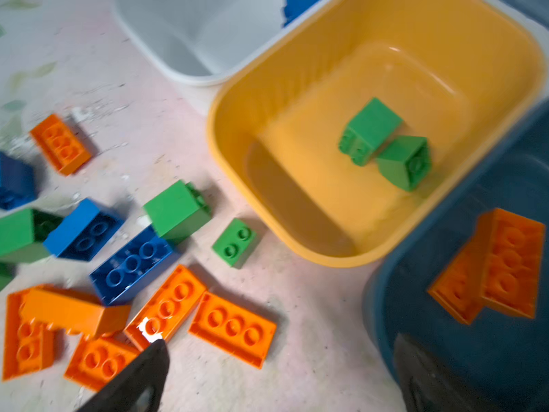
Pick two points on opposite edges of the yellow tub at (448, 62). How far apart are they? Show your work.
Actual size ≈ 16.3 cm
Edges: (297, 27), (453, 186)
Size in pixels = √((453 − 297)² + (186 − 27)²) = 223 px
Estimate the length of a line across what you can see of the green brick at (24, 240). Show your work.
Actual size ≈ 4.6 cm
Edges: (24, 262), (25, 208)
Size in pixels = √((25 − 24)² + (262 − 208)²) = 54 px
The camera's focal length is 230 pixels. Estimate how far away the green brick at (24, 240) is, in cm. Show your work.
Depth = focal length × actual size / size in pixels = 230 × 4.6 / 54 = 19.6 cm
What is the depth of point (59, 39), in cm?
29.5
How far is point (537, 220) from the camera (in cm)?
20.1
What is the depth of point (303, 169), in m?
0.226
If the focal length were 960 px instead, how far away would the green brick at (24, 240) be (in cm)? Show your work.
Depth = focal length × actual size / size in pixels = 960 × 4.6 / 54 = 81.8 cm
